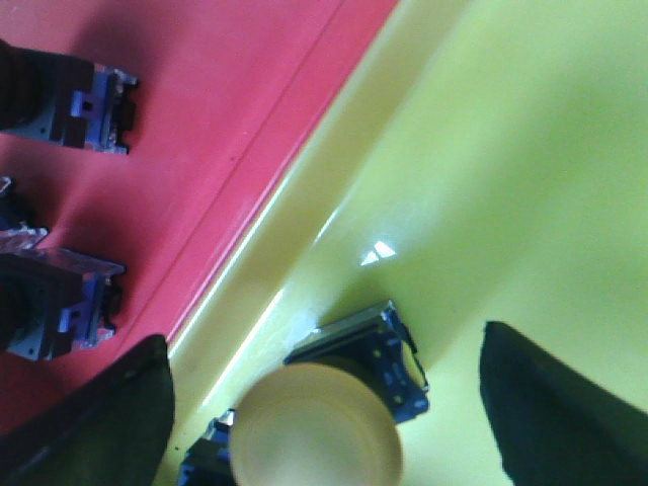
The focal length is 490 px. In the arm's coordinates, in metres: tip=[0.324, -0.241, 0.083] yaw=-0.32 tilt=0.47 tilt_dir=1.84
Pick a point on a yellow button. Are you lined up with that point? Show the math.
Yellow button: at (319, 430)
Going straight down, the gripper lands at: (330, 367)
Error right in the image ≈ 0.003 m
Error up in the image ≈ -0.006 m
Image right, in the arm's axes = (cos(yaw), sin(yaw)) = (cos(-0.32), sin(-0.32)) = (0.949, -0.315)
Image up, in the arm's axes = (-sin(yaw), cos(yaw)) = (0.315, 0.949)
Move = error right * image right + error up * image up = 0.003 * (0.949, -0.315) + (-0.006) * (0.315, 0.949) = (0.001, -0.007) m
Target = tip + move = (0.324, -0.241) + (0.001, -0.007) = (0.325, -0.248) m
Length of the move = sqrt(0.001^2 + (-0.007)^2) = 0.007 m
Lined up (within 0.02 m)? 0.007 < 0.02, so yes
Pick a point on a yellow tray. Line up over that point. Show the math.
Yellow tray: at (506, 172)
Going straight down, the gripper lands at: (330, 367)
Error right in the image ≈ 0.044 m
Error up in the image ≈ 0.051 m
Image right, in the arm's axes = (cos(yaw), sin(yaw)) = (cos(-0.32), sin(-0.32)) = (0.949, -0.315)
Image up, in the arm's axes = (-sin(yaw), cos(yaw)) = (0.315, 0.949)
Move = error right * image right + error up * image up = 0.044 * (0.949, -0.315) + 0.051 * (0.315, 0.949) = (0.058, 0.035) m
Target = tip + move = (0.324, -0.241) + (0.058, 0.035) = (0.382, -0.206) m
Length of the move = sqrt(0.058^2 + 0.035^2) = 0.068 m
Already lined up (within 0.02 m)? 0.068 >= 0.02, so no
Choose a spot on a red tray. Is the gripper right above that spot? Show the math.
Red tray: at (214, 91)
Going straight down, the gripper lands at: (330, 367)
Error right in the image ≈ -0.055 m
Error up in the image ≈ 0.086 m
Image right, in the arm's axes = (cos(yaw), sin(yaw)) = (cos(-0.32), sin(-0.32)) = (0.949, -0.315)
Image up, in the arm's axes = (-sin(yaw), cos(yaw)) = (0.315, 0.949)
Move = error right * image right + error up * image up = -0.055 * (0.949, -0.315) + 0.086 * (0.315, 0.949) = (-0.025, 0.099) m
Target = tip + move = (0.324, -0.241) + (-0.025, 0.099) = (0.299, -0.142) m
Length of the move = sqrt((-0.025)^2 + 0.099^2) = 0.102 m
Lined up (within 0.02 m)? 0.102 >= 0.02, so no
